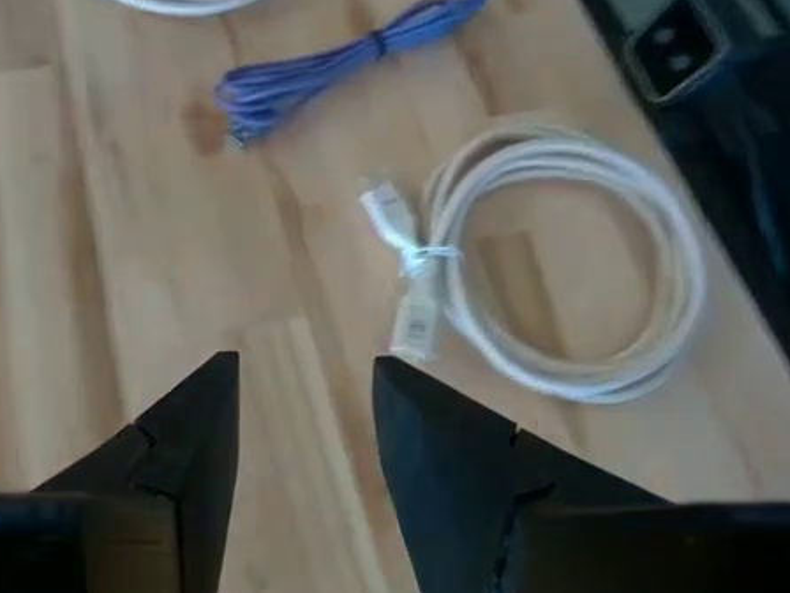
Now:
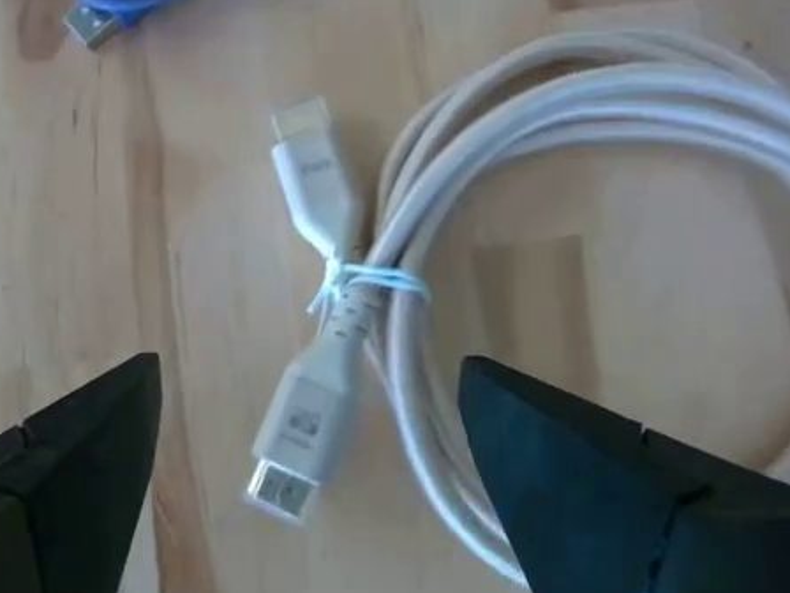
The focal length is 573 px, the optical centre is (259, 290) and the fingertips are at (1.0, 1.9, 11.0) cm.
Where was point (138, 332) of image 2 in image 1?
[302, 301]
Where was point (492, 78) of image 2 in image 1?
[470, 150]
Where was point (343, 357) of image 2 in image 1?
[432, 291]
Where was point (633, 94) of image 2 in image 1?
[542, 154]
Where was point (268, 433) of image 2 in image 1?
[400, 333]
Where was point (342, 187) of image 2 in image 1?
[405, 210]
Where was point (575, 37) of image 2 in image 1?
[504, 130]
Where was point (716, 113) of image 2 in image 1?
[583, 162]
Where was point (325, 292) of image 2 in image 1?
[410, 263]
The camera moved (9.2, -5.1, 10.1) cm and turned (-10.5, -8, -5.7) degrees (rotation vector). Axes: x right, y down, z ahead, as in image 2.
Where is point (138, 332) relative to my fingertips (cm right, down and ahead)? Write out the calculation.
In image 1: (302, 301)
Lens distortion: small
Without the rotation = (302, 301) rotated by (10.5, 8, 5.7) degrees = (389, 203)
Parallax in x = 389 - 138 = 251 px
Pixels from centre = 389 - 259 = 130 px
Depth = (focal length * move right - pixels from centre * move ahead) / parallax = (573 * 9.2 - 130 * 10.1) / 251 = (5271.6 - 1313) / 251 = 3958.6 / 251 = 15.8 cm
Right of the camera = (x - centre x) * depth / focal length = (138 - 259) * 15.8 / 573 = -3.3 cm
Down from the camera = (y - centre y) * depth / focal length = (332 - 290) * 15.8 / 573 = 1.2 cm
Offset = (right, down, depth) - fingertips = (-3.3, 1.2, 15.8) - (1.0, 1.9, 11.0) = (-4.3, -0.7, 4.8) cm
Between the fingers? no
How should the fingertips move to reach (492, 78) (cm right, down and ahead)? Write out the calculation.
In image 1: (470, 150)
Lens distortion: small
Without the rotation = (470, 150) rotated by (10.5, 8, 5.7) degrees = (605, 47)
Parallax in x = 605 - 492 = 113 px
Pixels from centre = 605 - 259 = 346 px
Depth = (focal length * move right - pixels from centre * move ahead) / parallax = (573 * 9.2 - 346 * 10.1) / 113 = (5271.6 - 3494.6) / 113 = 1777 / 113 = 15.7 cm
Right of the camera = (x - centre x) * depth / focal length = (492 - 259) * 15.7 / 573 = 6.4 cm
Down from the camera = (y - centre y) * depth / focal length = (78 - 290) * 15.7 / 573 = -5.8 cm
Offset = (right, down, depth) - fingertips = (6.4, -5.8, 15.7) - (1.0, 1.9, 11.0) = (5.4, -7.7, 4.7) cm
Between the fingers? no
